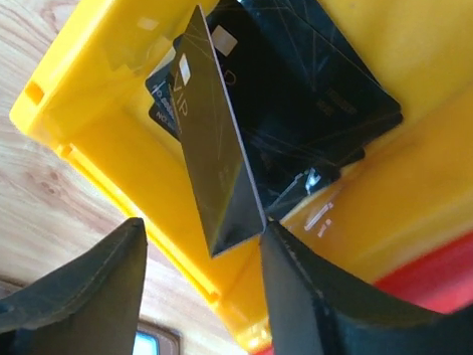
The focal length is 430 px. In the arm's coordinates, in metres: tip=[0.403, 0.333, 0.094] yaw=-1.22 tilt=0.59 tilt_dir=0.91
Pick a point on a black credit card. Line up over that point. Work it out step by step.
Black credit card: pixel (232, 215)
Going straight down, the gripper lands at: (197, 216)
Error right in the image ≈ 0.015 m
Error up in the image ≈ 0.007 m
Image right, in the arm's axes = (cos(yaw), sin(yaw)) = (cos(-1.22), sin(-1.22)) = (0.344, -0.939)
Image up, in the arm's axes = (-sin(yaw), cos(yaw)) = (0.939, 0.344)
Move = error right * image right + error up * image up = 0.015 * (0.344, -0.939) + 0.007 * (0.939, 0.344) = (0.012, -0.012) m
Target = tip + move = (0.403, 0.333) + (0.012, -0.012) = (0.415, 0.321) m
Length of the move = sqrt(0.012^2 + (-0.012)^2) = 0.017 m
Already lined up (within 0.02 m)? 0.017 < 0.02, so yes
